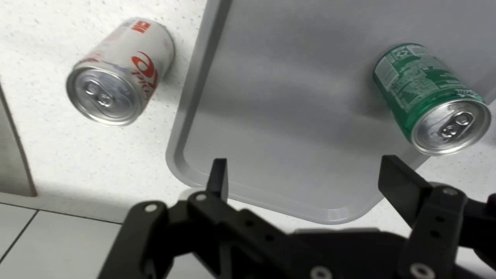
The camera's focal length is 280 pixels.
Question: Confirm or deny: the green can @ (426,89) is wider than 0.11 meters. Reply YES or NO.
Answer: NO

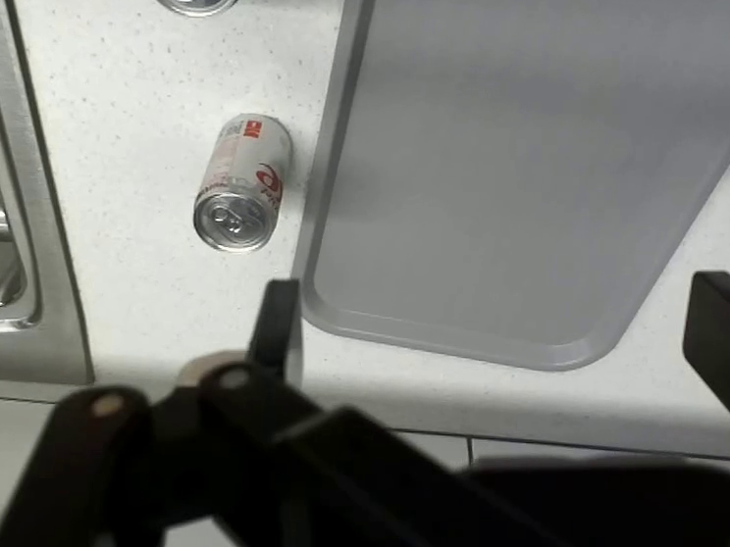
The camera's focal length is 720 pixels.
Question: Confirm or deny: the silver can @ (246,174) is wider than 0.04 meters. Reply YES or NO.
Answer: YES

